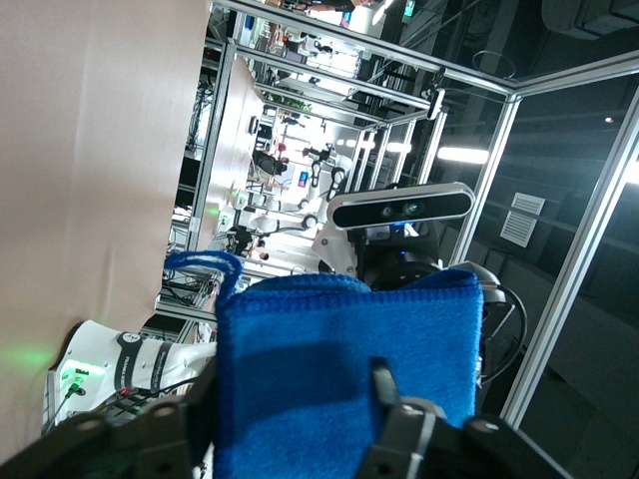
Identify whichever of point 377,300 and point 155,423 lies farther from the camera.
point 377,300
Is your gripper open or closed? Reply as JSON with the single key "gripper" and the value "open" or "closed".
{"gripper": "open"}
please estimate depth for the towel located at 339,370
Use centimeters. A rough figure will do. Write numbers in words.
fifteen centimetres
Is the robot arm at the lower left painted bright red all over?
No, it's mostly white.
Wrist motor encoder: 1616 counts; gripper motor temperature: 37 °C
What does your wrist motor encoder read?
1616 counts
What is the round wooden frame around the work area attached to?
The frame around the work area isn't round or wooden; it is made of straight, silvery metal bars.
